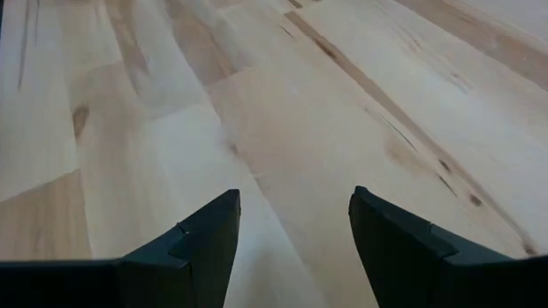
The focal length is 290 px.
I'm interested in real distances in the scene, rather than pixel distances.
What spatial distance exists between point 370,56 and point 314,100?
2.25 inches

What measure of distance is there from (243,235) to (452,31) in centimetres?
20.5

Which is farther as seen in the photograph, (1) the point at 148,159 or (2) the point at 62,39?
(2) the point at 62,39

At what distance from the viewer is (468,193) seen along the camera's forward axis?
0.448 ft

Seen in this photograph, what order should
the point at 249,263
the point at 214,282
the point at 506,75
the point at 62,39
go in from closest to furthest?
the point at 214,282 → the point at 249,263 → the point at 506,75 → the point at 62,39

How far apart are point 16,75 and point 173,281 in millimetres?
272

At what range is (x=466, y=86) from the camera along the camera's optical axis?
0.577ft

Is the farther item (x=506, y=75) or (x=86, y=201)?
(x=506, y=75)

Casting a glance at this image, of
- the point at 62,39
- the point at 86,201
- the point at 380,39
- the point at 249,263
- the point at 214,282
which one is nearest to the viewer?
the point at 214,282

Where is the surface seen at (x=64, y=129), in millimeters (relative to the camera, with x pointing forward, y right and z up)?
(184, -137, 16)

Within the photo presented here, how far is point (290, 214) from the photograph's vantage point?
0.454 feet

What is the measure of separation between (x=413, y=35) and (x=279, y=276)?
0.191 m

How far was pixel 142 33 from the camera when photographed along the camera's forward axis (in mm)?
243

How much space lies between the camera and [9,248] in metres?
0.139

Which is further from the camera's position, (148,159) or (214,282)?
(148,159)

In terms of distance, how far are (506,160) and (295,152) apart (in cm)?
10.6

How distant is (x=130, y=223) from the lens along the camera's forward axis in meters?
0.142

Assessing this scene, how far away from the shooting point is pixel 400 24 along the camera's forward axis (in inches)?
8.58

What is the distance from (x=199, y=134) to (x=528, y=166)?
6.86 inches

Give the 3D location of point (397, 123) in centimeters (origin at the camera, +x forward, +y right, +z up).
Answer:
(16.4, 7.0, 1.7)

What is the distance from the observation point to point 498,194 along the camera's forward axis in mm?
135

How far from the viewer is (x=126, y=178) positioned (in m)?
0.158

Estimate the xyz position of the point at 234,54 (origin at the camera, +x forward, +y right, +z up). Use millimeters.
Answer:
(215, -30, 75)
